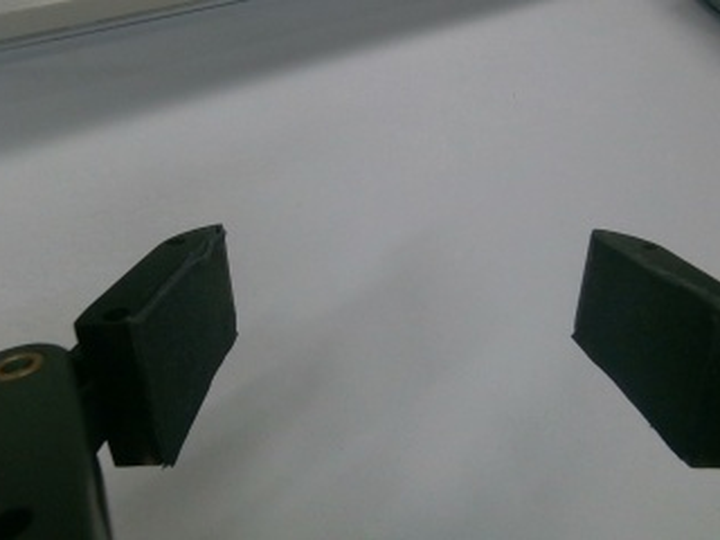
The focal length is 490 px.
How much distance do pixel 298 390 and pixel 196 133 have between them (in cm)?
10.1

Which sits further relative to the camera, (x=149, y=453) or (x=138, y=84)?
(x=138, y=84)

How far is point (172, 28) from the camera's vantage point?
0.661 feet

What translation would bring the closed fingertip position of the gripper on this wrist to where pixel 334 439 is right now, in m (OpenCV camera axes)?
(-0.015, 0.052, 0.029)

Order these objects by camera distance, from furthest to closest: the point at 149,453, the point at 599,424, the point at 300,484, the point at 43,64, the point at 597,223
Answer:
the point at 597,223 → the point at 43,64 → the point at 599,424 → the point at 300,484 → the point at 149,453

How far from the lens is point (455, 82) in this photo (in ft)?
0.740

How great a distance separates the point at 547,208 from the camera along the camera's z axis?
0.200 m

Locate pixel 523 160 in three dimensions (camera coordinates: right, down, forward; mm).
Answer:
(71, -48, 210)

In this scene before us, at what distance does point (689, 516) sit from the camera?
0.148 meters

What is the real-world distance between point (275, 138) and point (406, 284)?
75mm

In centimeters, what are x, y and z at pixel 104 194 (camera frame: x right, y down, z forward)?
(-8.1, -2.4, 15.8)

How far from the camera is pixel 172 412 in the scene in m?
0.079

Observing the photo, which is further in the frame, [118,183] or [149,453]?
[118,183]

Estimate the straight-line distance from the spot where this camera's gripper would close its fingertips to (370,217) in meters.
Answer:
0.071

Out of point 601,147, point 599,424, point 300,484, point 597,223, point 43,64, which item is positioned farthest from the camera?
point 601,147

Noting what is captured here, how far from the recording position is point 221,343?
0.101 meters

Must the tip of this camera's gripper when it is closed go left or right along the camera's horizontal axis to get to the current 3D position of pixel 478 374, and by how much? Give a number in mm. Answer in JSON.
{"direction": "right", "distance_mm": 30}

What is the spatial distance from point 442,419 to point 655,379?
0.239 feet

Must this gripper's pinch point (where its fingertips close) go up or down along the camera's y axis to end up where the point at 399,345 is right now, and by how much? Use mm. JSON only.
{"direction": "down", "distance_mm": 29}

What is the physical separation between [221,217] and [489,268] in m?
0.096

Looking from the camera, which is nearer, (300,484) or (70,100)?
(300,484)

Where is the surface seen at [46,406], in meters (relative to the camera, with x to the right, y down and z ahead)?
(-0.039, 0.017, 0.062)

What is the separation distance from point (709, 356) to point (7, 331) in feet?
0.520

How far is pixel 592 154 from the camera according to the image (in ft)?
0.732

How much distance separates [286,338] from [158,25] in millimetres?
144

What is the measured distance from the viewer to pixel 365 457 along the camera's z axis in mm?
136

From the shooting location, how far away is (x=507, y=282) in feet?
0.581
